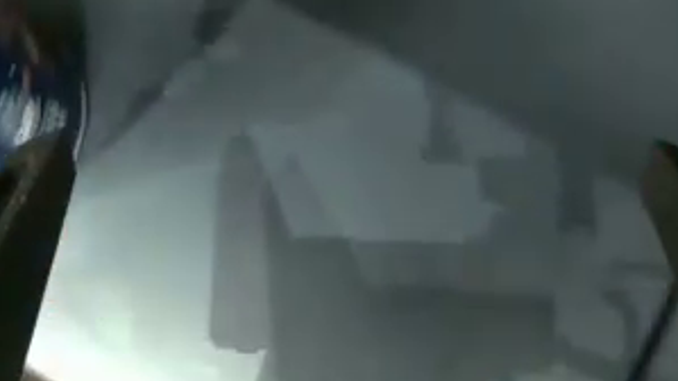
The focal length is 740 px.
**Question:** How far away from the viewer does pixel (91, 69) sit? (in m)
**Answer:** 0.223 metres or so.

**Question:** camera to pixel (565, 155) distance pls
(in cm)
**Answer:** It's about 21.8 centimetres away.

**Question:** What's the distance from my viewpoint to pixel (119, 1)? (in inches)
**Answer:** Close to 9.0 inches.

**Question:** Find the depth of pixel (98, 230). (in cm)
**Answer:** I'd estimate 21.3 centimetres.

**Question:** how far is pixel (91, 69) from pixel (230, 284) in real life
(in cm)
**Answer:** It comes to 7.8 centimetres.

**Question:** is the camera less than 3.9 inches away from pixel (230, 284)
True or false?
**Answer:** false

